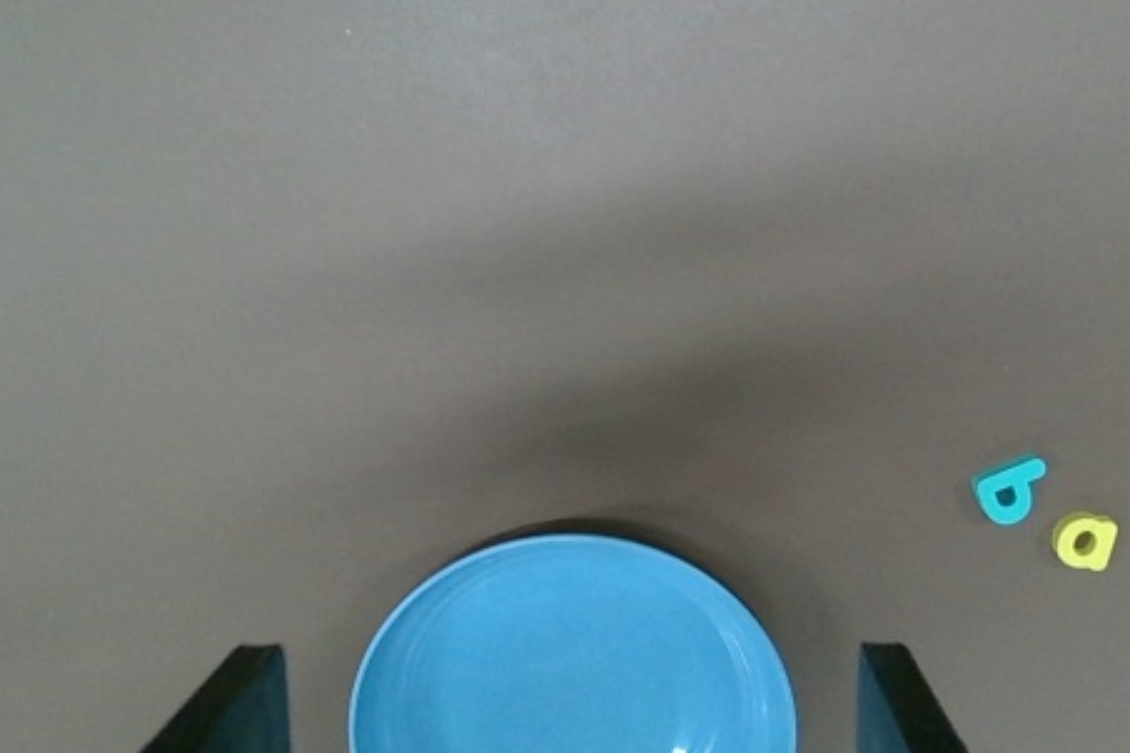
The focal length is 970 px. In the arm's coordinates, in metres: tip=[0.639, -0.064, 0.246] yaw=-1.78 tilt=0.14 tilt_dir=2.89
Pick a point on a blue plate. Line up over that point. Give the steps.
Blue plate: pixel (572, 714)
Going straight down, the gripper lands at: (615, 309)
Gap right in the image ≈ -0.024 m
Gap up in the image ≈ -0.189 m
Image right, in the arm's axes = (cos(yaw), sin(yaw)) = (cos(-1.78), sin(-1.78)) = (-0.208, -0.978)
Image up, in the arm's axes = (-sin(yaw), cos(yaw)) = (0.978, -0.208)
Move = gap right · image right + gap up · image up = -0.024 · (-0.208, -0.978) + (-0.189) · (0.978, -0.208) = (-0.180, 0.063) m
Target = tip + move = (0.639, -0.064) + (-0.180, 0.063) = (0.459, -0.001) m
Length of the move = √((-0.180)² + 0.063²) = 0.191 m
Lined up already (within 0.02 m)? 0.191 ≥ 0.02, so no
